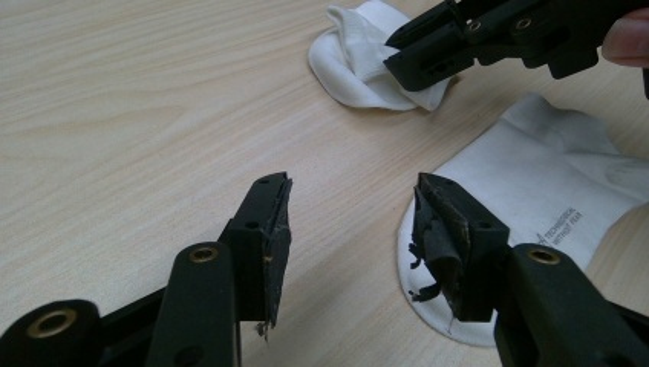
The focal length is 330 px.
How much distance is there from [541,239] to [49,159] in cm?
22.7

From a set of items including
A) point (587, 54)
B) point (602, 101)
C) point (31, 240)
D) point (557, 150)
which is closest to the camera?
point (31, 240)

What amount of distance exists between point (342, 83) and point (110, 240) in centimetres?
13.2

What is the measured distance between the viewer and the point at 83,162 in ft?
0.47

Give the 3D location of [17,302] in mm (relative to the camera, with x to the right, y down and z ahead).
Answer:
(-103, 40, 110)

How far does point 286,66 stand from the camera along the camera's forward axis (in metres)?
0.20

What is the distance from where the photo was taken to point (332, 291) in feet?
0.43

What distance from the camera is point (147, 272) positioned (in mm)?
123

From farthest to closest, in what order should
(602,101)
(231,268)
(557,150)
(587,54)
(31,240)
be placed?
1. (602,101)
2. (557,150)
3. (587,54)
4. (31,240)
5. (231,268)

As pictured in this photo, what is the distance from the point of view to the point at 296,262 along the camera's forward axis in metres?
0.14

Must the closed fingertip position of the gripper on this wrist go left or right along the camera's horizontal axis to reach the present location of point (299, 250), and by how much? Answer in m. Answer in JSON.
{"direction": "left", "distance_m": 0.020}

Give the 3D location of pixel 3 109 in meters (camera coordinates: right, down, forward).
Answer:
(-0.145, -0.034, 0.149)

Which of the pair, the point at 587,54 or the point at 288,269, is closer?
the point at 288,269

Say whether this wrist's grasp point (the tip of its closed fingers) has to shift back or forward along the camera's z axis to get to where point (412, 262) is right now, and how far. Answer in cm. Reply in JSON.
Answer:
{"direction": "forward", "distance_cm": 2.9}

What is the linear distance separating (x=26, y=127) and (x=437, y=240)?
0.18m

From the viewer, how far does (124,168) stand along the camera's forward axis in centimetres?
14.4

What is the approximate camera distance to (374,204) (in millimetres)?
158

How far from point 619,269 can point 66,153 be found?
265 mm

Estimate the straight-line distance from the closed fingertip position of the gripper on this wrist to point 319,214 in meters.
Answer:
0.04

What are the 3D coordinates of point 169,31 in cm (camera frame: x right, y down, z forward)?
(-9.4, -9.3, 20.0)

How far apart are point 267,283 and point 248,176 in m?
0.09

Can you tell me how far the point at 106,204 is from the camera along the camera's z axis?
13.4 centimetres

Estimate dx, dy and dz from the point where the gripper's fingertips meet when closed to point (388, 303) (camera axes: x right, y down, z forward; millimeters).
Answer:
(16, 41, 20)

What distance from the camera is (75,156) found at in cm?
14.3

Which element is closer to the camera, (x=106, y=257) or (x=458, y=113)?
(x=106, y=257)
